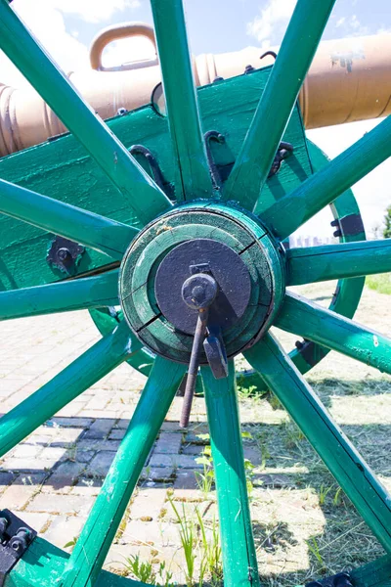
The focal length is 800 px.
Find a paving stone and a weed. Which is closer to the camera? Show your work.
Paving stone: at (61, 504), depth ≈ 244.3 cm
Weed: at (210, 553), depth ≈ 205.9 cm
Depths: 205.9 < 244.3
Answer: weed
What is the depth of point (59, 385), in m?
1.857
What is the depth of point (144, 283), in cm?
176.8
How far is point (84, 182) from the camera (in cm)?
237.0
